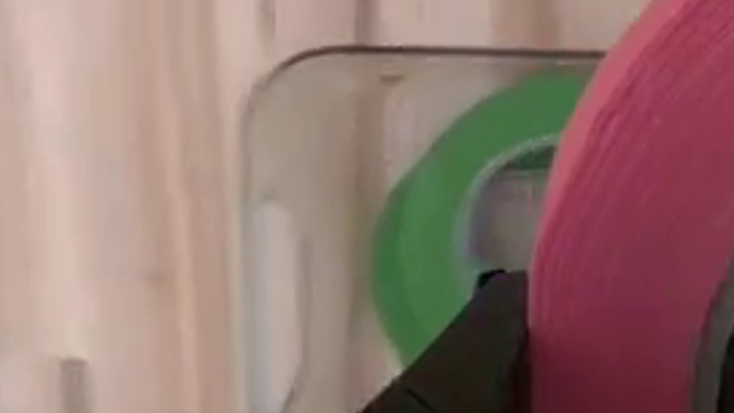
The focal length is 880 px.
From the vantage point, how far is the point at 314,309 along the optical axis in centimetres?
38.7

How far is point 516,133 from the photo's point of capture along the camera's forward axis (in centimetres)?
29.2

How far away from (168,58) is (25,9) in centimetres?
6.5

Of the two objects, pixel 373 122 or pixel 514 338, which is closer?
pixel 514 338

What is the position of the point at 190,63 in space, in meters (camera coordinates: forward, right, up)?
(0.377, -0.070, 0.059)

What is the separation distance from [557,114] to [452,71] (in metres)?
0.069

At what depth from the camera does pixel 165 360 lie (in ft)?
1.356

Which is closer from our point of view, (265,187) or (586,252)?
(586,252)

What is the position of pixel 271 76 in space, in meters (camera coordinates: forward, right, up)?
(0.369, -0.037, 0.053)

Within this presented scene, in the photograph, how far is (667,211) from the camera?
3.30 inches

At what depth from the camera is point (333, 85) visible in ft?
1.186

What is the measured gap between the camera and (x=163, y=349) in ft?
1.354

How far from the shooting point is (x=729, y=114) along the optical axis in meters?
0.080

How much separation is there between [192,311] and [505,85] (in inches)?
6.73

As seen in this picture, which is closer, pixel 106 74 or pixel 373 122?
pixel 373 122

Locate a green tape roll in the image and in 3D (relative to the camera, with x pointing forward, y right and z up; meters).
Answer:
(446, 217), at (0.304, 0.029, -0.004)

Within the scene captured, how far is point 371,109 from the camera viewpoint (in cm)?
35.9

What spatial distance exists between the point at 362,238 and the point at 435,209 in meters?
0.074
